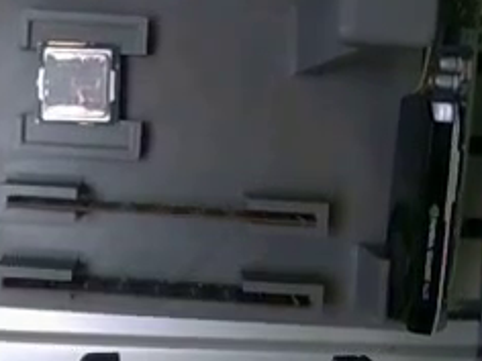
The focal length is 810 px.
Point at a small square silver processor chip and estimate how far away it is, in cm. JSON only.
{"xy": [76, 74], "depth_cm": 36.0}
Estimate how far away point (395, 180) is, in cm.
34.3
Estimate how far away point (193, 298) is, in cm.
36.9
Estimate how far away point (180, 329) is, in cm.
37.8
